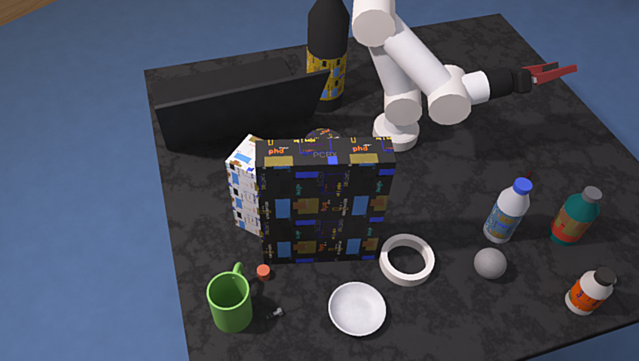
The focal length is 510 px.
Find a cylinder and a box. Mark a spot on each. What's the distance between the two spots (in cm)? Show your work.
Cylinder: at (263, 272), depth ≈ 90.5 cm
Box: at (322, 197), depth ≈ 79.1 cm
Offset in the image plane ≈ 17.4 cm
Depth offset = 90.5 − 79.1 = 11.4 cm
Distance = √(offset in the image plane² + depth offset²) = √(17.4² + 11.4²) = 20.8 cm
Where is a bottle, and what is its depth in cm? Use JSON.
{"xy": [508, 211], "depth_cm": 91.4}
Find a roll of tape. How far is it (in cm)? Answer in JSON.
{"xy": [413, 244], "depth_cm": 96.5}
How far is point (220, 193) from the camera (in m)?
1.04
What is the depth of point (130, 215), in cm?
178.2
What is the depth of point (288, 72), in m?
1.27
